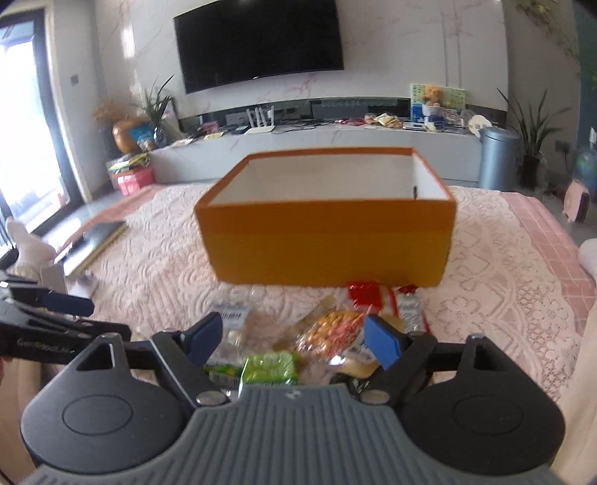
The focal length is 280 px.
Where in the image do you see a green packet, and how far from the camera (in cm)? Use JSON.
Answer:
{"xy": [270, 367], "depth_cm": 22.5}

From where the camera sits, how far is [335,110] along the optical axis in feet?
5.675

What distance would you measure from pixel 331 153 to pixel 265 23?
161.2cm

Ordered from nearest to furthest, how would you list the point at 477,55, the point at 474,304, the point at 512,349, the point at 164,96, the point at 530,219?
the point at 512,349 → the point at 474,304 → the point at 530,219 → the point at 477,55 → the point at 164,96

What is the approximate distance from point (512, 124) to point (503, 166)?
0.570 meters

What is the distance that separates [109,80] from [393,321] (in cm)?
300.5

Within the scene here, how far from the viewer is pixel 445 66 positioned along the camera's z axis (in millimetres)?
1310

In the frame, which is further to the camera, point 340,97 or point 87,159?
point 87,159

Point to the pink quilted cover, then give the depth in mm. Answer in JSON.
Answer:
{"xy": [156, 261], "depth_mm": 443}

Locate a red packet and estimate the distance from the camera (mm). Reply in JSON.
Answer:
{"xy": [368, 294], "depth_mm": 306}

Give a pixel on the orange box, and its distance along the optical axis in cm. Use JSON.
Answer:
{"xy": [328, 246], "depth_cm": 30.0}

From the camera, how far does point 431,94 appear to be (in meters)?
1.424

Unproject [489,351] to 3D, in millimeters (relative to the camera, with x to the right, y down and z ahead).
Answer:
(62, 32, 70)

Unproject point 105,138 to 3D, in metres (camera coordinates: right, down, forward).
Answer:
(-1.805, -1.075, 2.034)

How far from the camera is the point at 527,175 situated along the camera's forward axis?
52.76 inches

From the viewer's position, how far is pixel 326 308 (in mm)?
313

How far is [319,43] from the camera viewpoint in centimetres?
137.1

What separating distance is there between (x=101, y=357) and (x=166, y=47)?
2.457 metres

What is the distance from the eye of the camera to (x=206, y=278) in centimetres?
39.1

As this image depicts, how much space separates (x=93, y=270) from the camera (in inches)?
17.38

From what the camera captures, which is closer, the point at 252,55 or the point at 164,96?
the point at 252,55
